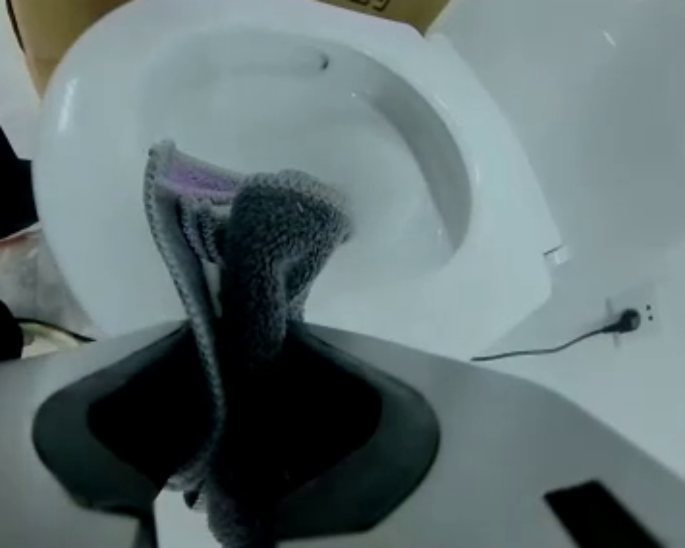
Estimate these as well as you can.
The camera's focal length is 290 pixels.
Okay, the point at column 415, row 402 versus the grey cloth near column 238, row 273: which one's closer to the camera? point at column 415, row 402
